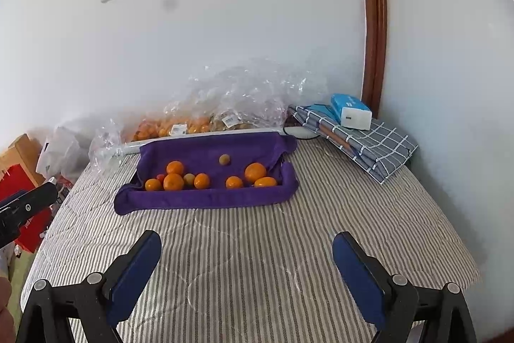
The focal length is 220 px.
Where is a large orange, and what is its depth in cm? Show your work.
Pixel: (255, 171)
Edges: (245, 178), (264, 166)
Span in pixels = sqrt((264 - 245)^2 + (178 - 166)^2) = 22 px
Actual span ≈ 4.3 cm
Depth = focal length * actual span / span in pixels = 220 * 4.3 / 22 = 43.0 cm
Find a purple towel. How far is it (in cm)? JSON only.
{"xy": [200, 153], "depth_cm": 53.7}
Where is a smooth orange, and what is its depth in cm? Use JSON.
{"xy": [202, 182], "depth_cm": 41.9}
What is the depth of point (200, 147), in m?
0.548
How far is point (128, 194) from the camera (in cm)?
39.2
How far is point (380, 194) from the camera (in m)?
0.380
